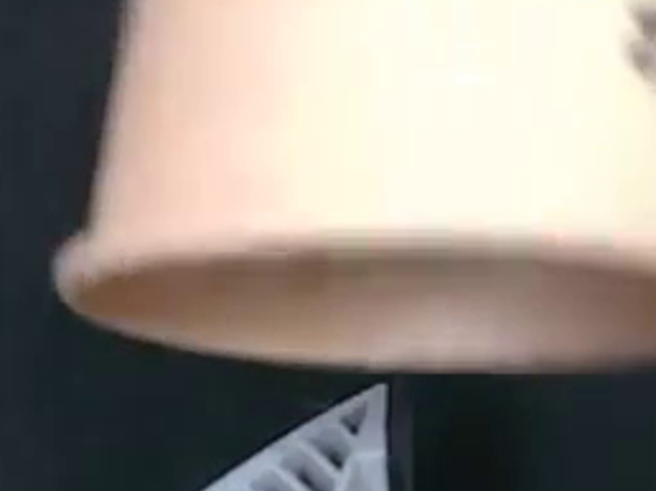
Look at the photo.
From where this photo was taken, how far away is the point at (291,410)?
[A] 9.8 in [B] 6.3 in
B
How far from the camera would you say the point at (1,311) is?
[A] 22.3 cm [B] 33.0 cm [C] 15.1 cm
C
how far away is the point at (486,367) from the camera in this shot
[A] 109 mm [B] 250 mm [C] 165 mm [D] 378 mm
C
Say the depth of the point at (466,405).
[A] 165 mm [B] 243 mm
A
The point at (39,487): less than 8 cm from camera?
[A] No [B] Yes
A
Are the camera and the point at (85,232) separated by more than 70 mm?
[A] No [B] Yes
B
